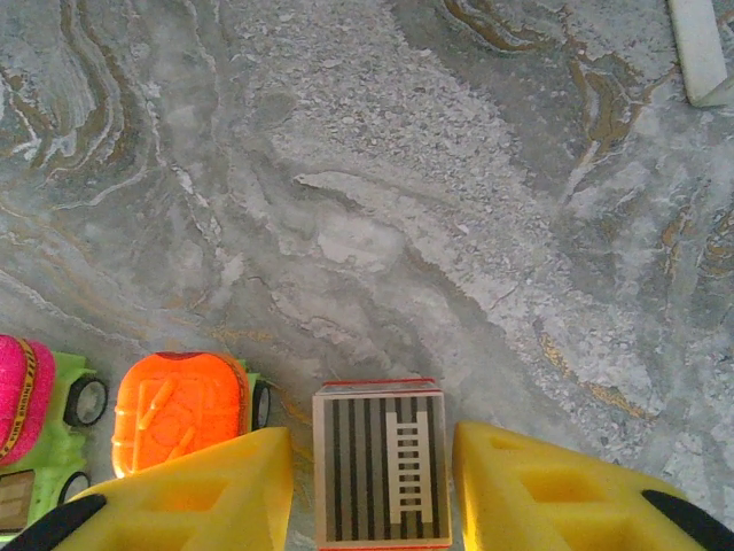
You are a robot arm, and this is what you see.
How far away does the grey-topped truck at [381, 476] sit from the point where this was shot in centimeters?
8.5 centimetres

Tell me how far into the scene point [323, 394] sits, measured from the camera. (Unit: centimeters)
8.8 centimetres

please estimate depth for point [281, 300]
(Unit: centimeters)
12.8 centimetres

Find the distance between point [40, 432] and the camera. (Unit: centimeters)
10.5 centimetres

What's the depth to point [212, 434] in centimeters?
9.0 centimetres

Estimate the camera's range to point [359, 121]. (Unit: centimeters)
13.7 centimetres

